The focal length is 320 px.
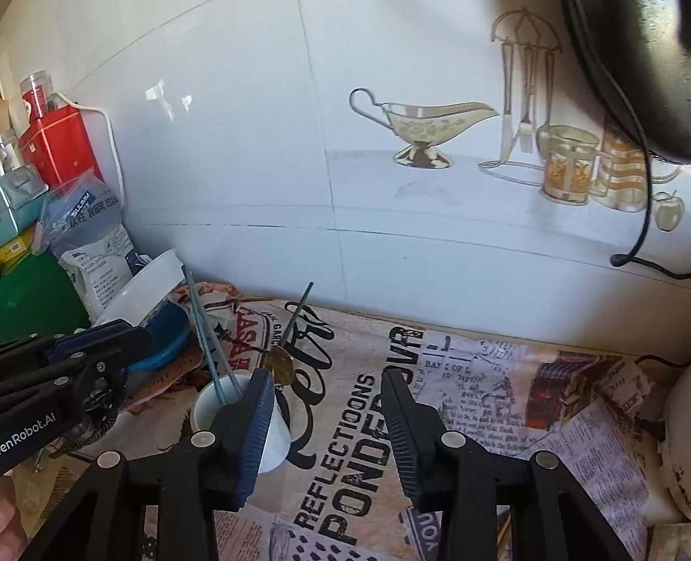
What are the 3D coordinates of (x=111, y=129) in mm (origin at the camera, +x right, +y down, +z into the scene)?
(-355, -243, 362)

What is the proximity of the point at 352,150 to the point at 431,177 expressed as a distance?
8.2cm

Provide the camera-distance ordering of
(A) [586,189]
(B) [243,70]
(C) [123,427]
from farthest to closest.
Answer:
(C) [123,427]
(B) [243,70]
(A) [586,189]

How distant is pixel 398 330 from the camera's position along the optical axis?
391mm

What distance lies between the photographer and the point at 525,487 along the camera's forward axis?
59mm

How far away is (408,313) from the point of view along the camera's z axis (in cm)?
41.3

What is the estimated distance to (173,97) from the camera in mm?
309

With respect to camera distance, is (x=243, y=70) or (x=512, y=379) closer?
(x=243, y=70)

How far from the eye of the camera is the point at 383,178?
31.3 centimetres

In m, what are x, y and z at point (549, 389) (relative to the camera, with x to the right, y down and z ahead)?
(0.278, 0.141, 0.352)

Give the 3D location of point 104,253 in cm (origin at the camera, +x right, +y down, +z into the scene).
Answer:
(-34.7, -4.4, 37.0)

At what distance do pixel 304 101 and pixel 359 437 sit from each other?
0.369 m

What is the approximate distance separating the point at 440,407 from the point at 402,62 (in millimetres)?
374

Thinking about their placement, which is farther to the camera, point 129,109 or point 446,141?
point 129,109

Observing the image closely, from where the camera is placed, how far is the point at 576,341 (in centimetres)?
34.1

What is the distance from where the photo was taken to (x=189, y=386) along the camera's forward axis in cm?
41.6

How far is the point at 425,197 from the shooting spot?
1.019 ft

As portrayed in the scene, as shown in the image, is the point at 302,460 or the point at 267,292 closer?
the point at 302,460

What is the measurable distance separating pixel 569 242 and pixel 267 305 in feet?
1.282

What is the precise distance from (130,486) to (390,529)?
30.0 centimetres

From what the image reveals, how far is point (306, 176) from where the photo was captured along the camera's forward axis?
0.338 meters

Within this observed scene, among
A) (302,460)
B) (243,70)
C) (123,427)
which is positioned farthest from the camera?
(123,427)

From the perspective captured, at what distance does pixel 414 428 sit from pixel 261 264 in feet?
1.299
